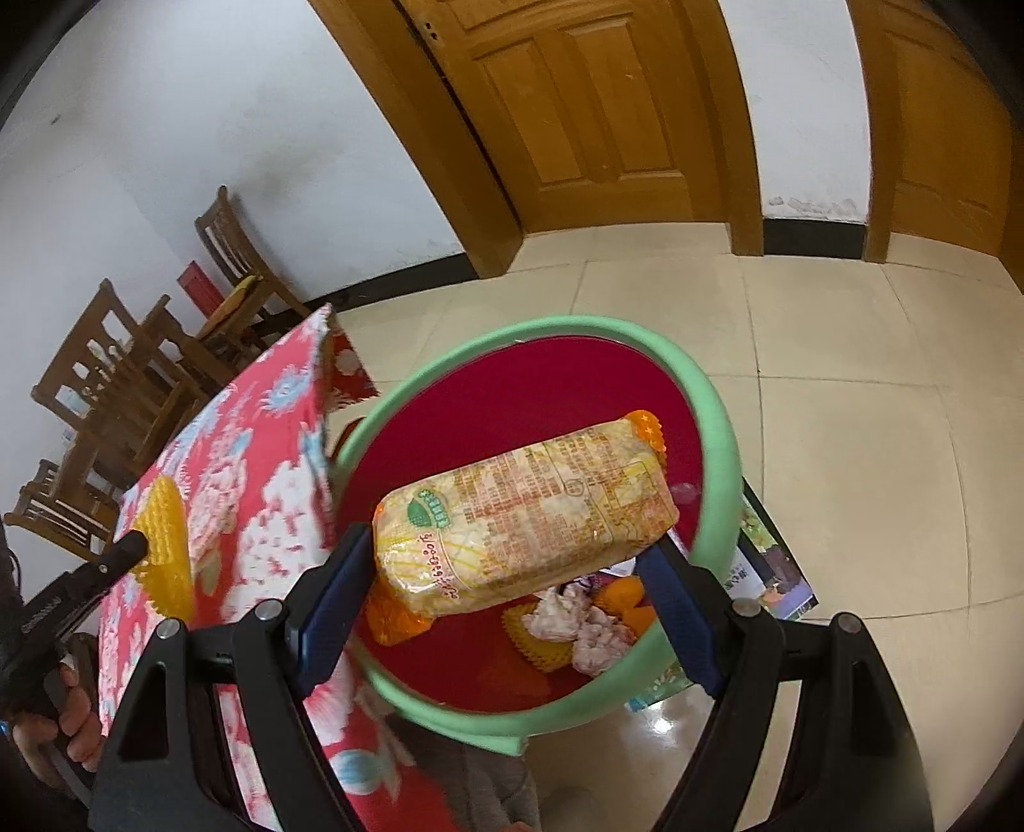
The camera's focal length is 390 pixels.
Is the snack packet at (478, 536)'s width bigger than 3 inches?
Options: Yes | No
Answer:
No
